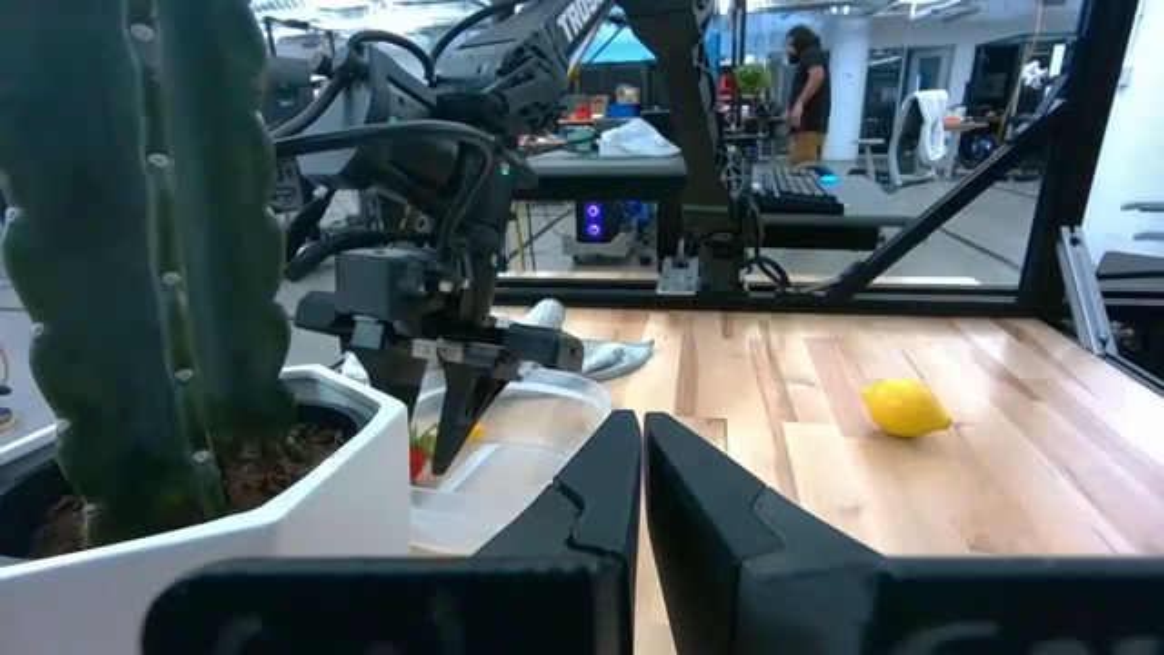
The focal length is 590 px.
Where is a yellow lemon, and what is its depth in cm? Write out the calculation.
Position in the image: (903, 408)
Edge pixels: (871, 417), (936, 398)
Size in the image = sqrt((936 - 871)^2 + (417 - 398)^2) = 68 px
True size: about 5.2 cm
Depth = focal length * true size / size in the image = 590 * 5.2 / 68 = 45.1 cm
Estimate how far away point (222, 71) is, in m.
0.183
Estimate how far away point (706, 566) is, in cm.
6.6
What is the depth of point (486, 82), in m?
0.348
